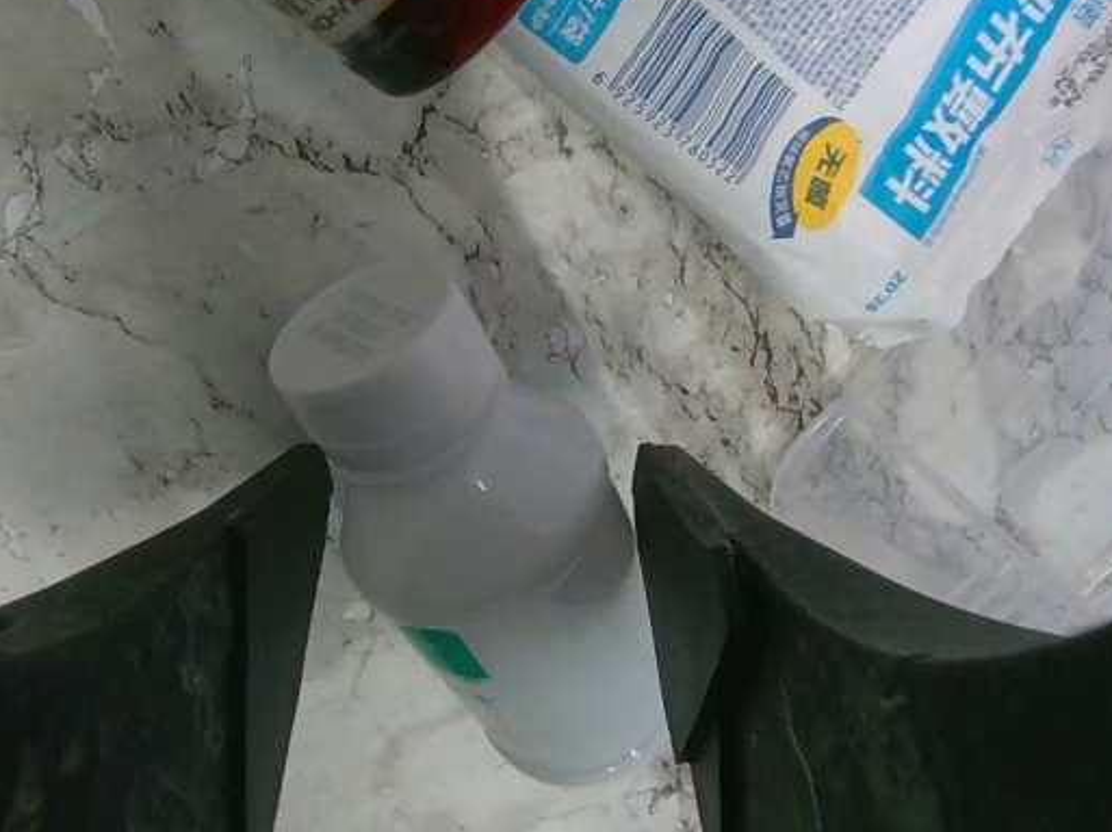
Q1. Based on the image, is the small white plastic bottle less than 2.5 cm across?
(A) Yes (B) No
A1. B

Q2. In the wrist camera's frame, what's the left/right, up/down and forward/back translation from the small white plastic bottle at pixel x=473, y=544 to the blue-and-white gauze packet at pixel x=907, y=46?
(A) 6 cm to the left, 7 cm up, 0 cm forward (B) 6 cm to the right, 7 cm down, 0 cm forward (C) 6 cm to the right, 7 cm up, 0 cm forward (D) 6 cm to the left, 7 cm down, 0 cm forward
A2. C

